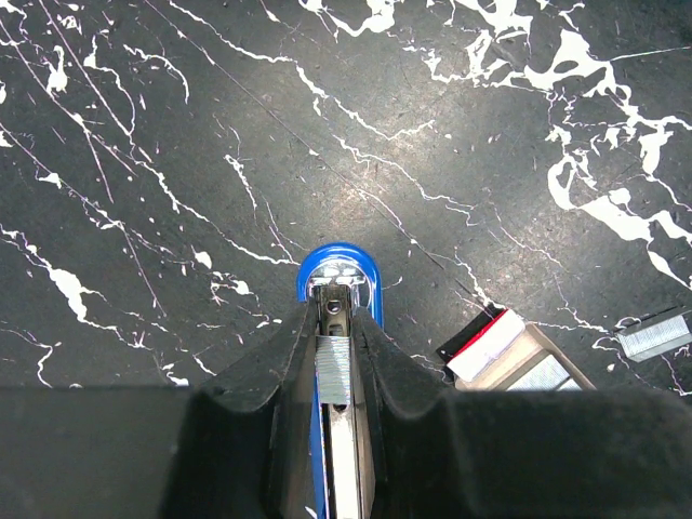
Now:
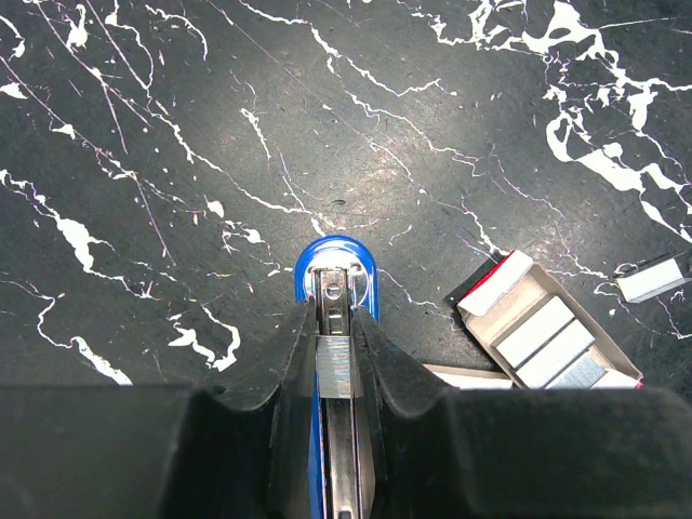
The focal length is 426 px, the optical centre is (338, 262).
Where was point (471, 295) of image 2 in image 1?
[461, 356]
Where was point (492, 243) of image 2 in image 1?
[486, 296]
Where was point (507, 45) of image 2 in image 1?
[507, 82]
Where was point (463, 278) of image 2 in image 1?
[455, 331]
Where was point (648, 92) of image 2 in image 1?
[662, 132]
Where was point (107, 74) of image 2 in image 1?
[89, 119]
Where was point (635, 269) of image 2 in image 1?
[637, 324]
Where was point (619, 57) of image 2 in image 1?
[631, 93]
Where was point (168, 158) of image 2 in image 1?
[153, 207]
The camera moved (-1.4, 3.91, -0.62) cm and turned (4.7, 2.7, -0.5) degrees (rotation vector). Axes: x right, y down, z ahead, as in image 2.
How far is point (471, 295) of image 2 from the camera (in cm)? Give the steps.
Same point in image 1: (461, 356)
Lens distortion: small
With the camera's turn undone = (461, 356) rotated by (-4.7, -2.7, 0.5) degrees = (441, 393)
Shift in y = 393 - 295 = 98 px
Pixels from centre = 393 - 262 = 131 px
Depth = (focal length × move down - pixels from centre × move ahead) / shift = (426 × 3.91 - 131 × (-0.62)) / 98 = (1665.66 - (-81.22)) / 98 = 1746.88 / 98 = 17.8 cm
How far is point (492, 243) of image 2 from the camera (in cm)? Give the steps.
Same point in image 1: (486, 296)
Lens distortion: small
With the camera's turn undone = (486, 296) rotated by (-4.7, -2.7, 0.5) degrees = (465, 332)
Shift in y = 332 - 243 = 89 px
Pixels from centre = 332 - 262 = 70 px
Depth = (focal length × move down - pixels from centre × move ahead) / shift = (426 × 3.91 - 70 × (-0.62)) / 89 = (1665.66 - (-43.4)) / 89 = 1709.06 / 89 = 19.2 cm
